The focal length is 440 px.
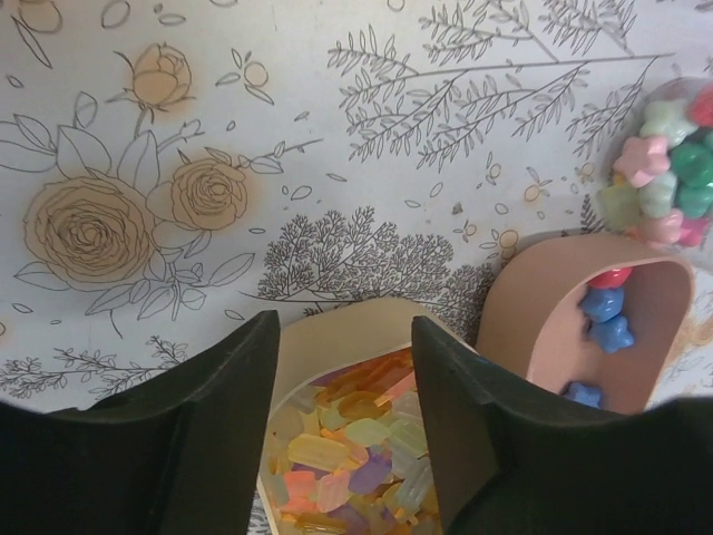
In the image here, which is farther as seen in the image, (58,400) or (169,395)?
(58,400)

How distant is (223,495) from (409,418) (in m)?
0.144

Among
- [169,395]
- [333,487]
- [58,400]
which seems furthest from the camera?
[333,487]

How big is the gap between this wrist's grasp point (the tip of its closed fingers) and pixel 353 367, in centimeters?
3.8

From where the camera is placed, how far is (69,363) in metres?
0.163

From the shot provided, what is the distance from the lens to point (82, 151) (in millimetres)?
136

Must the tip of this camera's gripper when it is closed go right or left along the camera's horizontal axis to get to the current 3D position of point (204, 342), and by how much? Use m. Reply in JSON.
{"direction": "left", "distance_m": 0.058}

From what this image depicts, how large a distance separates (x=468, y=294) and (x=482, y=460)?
0.158 metres

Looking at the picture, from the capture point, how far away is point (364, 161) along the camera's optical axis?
171mm

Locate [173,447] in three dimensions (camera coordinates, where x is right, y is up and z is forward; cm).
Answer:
(-2.4, -2.4, 6.0)

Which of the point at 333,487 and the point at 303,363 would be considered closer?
the point at 303,363

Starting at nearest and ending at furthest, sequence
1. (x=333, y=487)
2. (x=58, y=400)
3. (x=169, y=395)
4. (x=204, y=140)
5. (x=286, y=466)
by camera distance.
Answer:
(x=169, y=395)
(x=204, y=140)
(x=58, y=400)
(x=286, y=466)
(x=333, y=487)

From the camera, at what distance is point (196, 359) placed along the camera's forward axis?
10.1 cm

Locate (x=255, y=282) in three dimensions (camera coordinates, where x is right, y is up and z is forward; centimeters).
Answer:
(-3.7, -0.4, 17.6)

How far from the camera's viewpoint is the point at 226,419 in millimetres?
86

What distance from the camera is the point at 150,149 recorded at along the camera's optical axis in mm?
143

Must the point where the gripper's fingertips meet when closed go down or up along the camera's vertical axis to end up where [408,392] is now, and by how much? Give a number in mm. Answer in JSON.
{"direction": "down", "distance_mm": 37}

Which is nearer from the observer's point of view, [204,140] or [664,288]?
[204,140]

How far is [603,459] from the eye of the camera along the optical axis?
43 mm

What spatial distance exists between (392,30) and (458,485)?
145 mm

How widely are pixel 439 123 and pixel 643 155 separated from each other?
0.102 meters

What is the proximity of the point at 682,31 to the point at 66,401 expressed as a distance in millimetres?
311

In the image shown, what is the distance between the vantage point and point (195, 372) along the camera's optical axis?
0.092 metres

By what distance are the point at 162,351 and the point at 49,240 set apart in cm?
5.8

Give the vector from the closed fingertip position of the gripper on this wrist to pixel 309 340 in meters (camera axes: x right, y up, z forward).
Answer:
(-0.014, -0.009, 0.022)

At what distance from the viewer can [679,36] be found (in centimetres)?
19.9

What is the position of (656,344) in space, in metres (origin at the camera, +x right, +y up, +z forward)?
(0.173, -0.041, 0.242)
